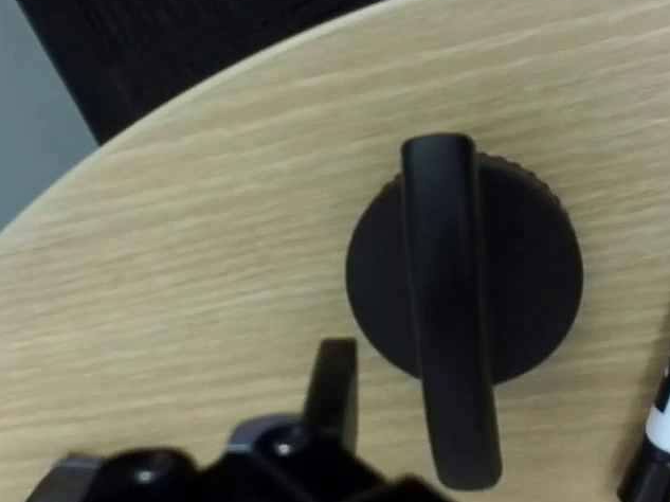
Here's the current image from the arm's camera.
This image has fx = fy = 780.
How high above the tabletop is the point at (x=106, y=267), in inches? 0.0 inches
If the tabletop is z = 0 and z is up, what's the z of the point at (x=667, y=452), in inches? 0.6 inches
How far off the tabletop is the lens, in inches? 9.1 inches
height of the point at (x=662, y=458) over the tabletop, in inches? 0.6 inches
